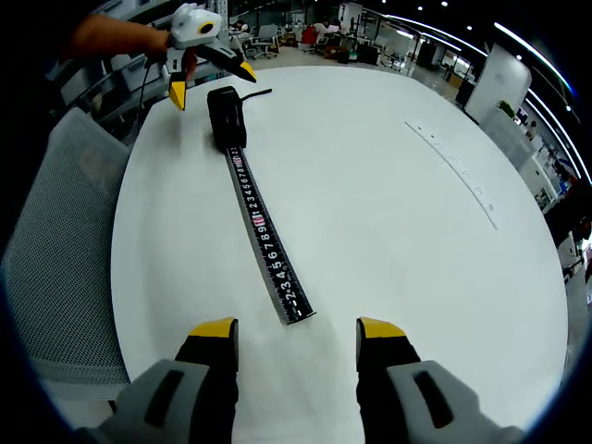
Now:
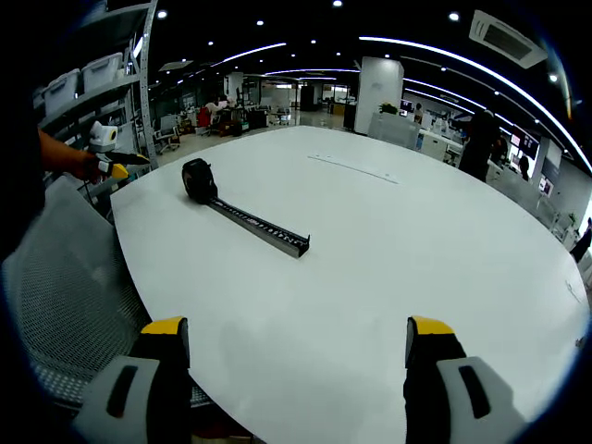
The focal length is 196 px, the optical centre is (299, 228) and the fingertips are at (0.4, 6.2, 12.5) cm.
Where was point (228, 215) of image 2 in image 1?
[234, 179]
